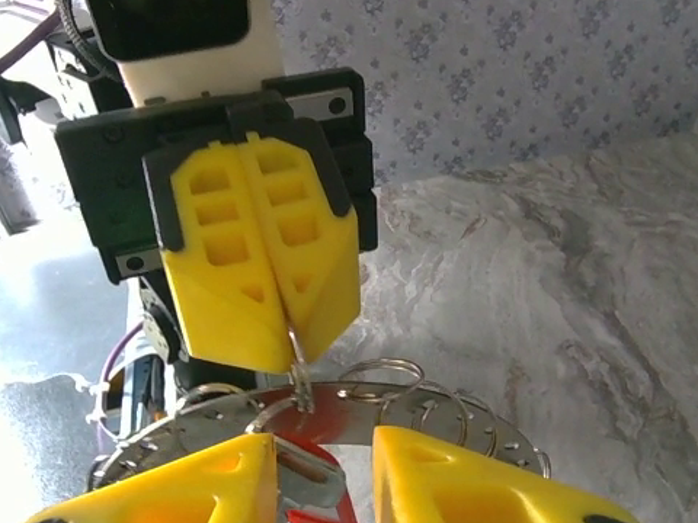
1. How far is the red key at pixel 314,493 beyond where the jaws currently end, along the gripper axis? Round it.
0.02 metres.
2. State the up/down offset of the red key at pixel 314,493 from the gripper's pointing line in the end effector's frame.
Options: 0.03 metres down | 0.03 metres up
0.03 metres down
